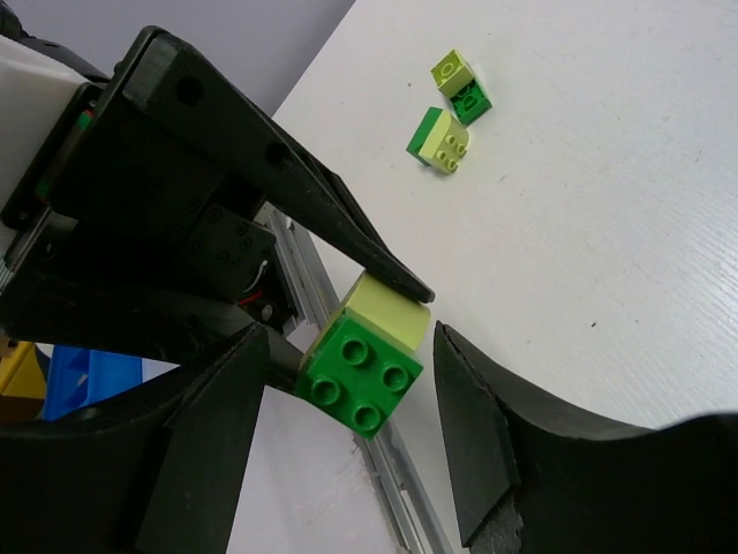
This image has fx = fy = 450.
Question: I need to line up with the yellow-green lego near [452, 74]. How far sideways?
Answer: That's 3.3 in to the right.

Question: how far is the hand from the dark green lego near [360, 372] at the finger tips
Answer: Looks like 0.5 in.

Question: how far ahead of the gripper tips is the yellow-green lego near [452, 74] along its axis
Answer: Close to 13.4 in.

